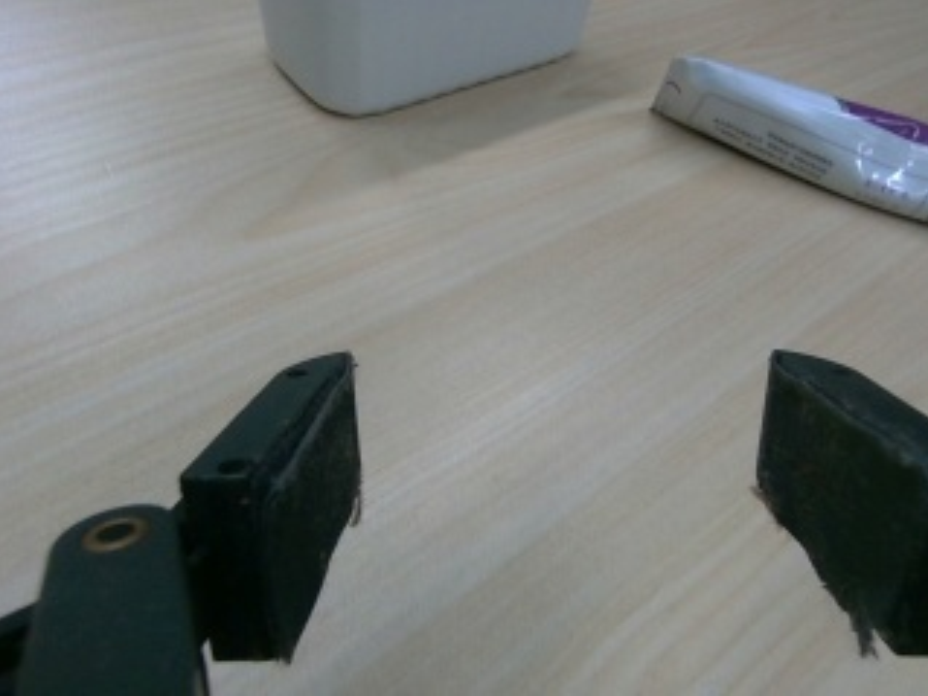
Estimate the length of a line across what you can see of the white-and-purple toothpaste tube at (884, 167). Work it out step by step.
Real span: about 3.6 cm
Edge pixels: (872, 202), (903, 117)
Span in the image = sqrt((903 - 872)^2 + (202 - 117)^2) = 90 px
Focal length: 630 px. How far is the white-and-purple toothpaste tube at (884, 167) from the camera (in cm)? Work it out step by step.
Depth = focal length * real span / span in the image = 630 * 3.6 / 90 = 25.2 cm
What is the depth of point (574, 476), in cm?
17.5
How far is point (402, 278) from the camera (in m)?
0.208
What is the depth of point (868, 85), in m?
0.360
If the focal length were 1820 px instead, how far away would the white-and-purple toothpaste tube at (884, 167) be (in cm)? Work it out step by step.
Depth = focal length * real span / span in the image = 1820 * 3.6 / 90 = 72.8 cm
